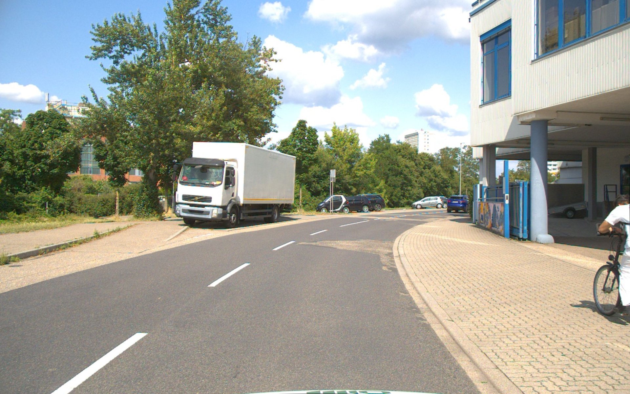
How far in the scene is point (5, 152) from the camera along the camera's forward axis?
4002 centimetres

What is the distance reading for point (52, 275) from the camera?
9397mm

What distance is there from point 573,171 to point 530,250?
3356cm

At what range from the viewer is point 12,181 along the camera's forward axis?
47.2m

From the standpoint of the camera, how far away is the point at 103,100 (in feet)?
86.5

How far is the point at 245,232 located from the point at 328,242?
4838mm

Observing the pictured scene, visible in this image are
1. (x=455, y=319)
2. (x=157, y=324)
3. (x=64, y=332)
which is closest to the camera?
(x=64, y=332)

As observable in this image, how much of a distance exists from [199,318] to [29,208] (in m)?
34.7

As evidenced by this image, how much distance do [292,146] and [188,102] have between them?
51.7 feet

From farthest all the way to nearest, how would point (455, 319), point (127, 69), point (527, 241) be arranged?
1. point (127, 69)
2. point (527, 241)
3. point (455, 319)

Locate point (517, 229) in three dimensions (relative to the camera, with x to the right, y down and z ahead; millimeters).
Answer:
(7263, 1246, 19447)

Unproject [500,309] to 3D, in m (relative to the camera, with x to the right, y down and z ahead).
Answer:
(2.57, 1.56, 7.52)

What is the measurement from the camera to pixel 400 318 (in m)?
6.95

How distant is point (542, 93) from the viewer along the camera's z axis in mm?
17493

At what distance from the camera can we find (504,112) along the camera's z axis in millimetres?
24684

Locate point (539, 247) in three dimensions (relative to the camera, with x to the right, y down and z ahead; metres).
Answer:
(6.94, 1.61, 16.78)

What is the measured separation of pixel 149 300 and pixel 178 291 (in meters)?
0.78

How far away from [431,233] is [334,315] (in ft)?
53.2

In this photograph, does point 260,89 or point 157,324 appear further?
point 260,89

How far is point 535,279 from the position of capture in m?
10.2

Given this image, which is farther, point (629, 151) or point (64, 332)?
point (629, 151)

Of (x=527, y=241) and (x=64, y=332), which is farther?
(x=527, y=241)

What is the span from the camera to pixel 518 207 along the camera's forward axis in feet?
64.0
